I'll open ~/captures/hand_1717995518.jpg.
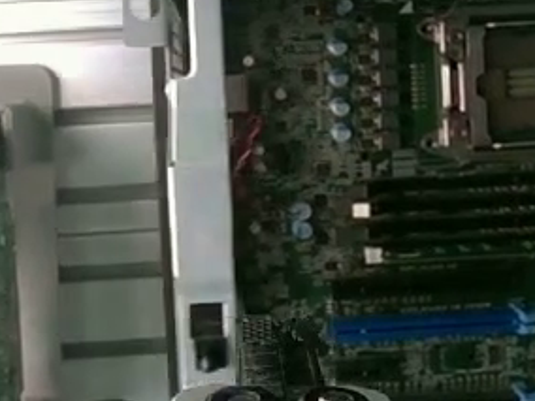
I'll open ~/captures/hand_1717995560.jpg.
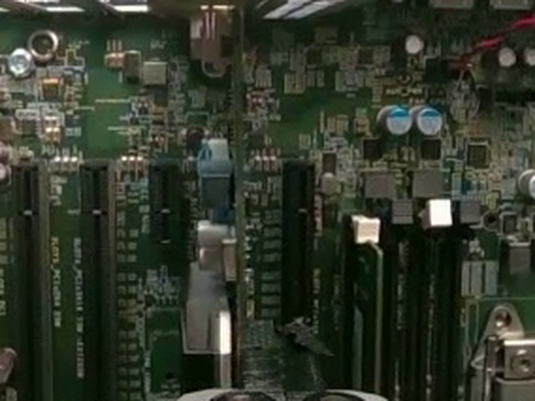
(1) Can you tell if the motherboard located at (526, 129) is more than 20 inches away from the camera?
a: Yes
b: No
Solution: b
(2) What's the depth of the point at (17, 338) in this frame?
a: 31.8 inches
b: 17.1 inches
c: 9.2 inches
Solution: c
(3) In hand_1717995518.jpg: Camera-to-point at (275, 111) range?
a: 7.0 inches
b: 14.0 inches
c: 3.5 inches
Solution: b
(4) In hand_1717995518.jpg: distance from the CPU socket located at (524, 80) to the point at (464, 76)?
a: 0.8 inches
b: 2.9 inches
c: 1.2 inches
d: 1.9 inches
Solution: c
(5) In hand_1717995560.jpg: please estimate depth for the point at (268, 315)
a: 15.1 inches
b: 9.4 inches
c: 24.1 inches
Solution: b
